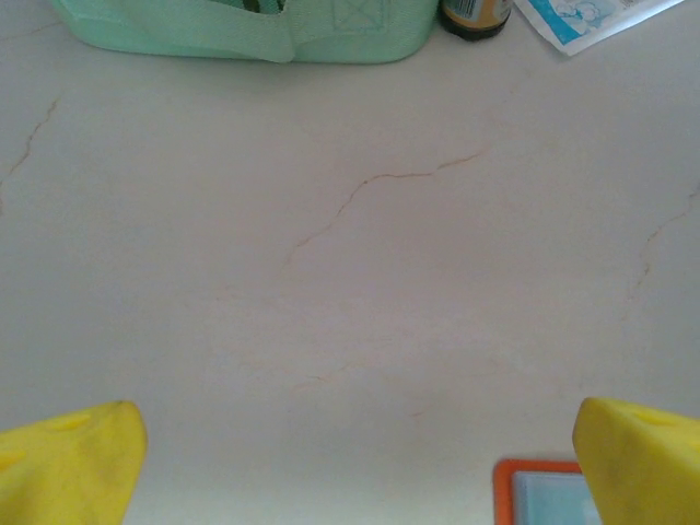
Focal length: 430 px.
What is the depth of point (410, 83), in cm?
26.4
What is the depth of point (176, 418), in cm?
21.6
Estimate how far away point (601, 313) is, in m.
0.219
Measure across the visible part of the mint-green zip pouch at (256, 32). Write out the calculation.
Physical size ~ 22.6 cm
Opposite edges: (72, 32), (430, 32)
Size in the image = 430 - 72 = 358 px
